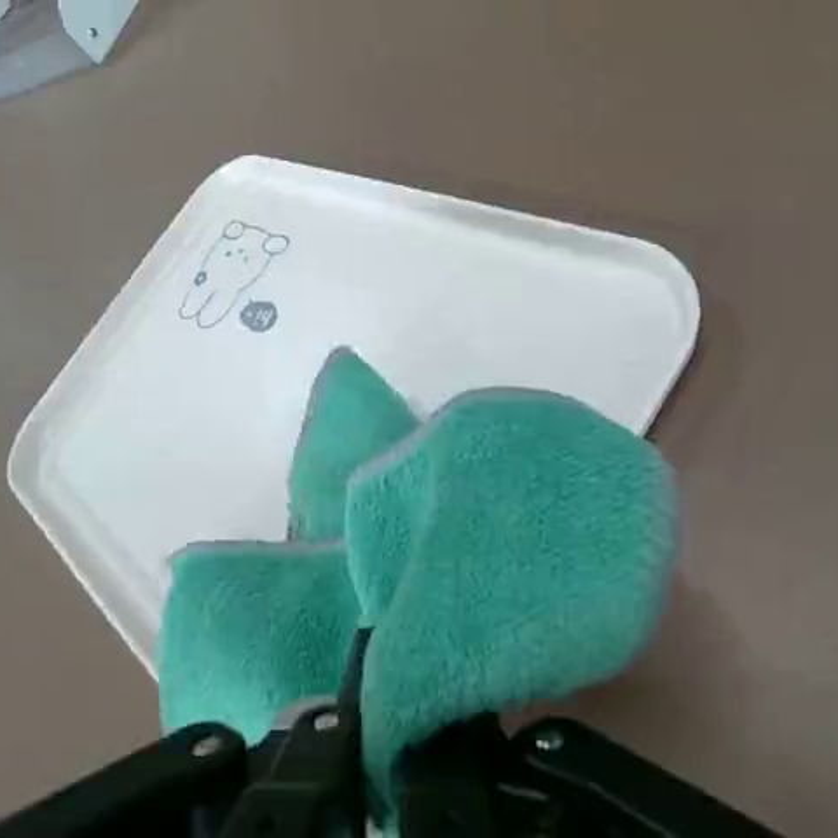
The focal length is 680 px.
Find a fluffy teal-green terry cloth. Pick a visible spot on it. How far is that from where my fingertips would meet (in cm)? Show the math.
Where the fingertips would meet: pixel (403, 658), depth ~ 15.6 cm
Fluffy teal-green terry cloth: pixel (501, 554), depth ~ 11.9 cm
Forward = object depth - fingertip depth = 11.9 - 15.6 = -3.7 cm
Right of the fingertips ~ 1.9 cm
Down from the fingertips ~ -3.1 cm
Total distance = sqrt(forward**2 + right**2 + down**2) = sqrt((-3.7)**2 + 1.9**2 + (-3.1)**2) = 5.2 cm
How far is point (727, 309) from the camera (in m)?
0.220
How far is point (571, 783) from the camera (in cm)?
9.2
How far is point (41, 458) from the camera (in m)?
0.357
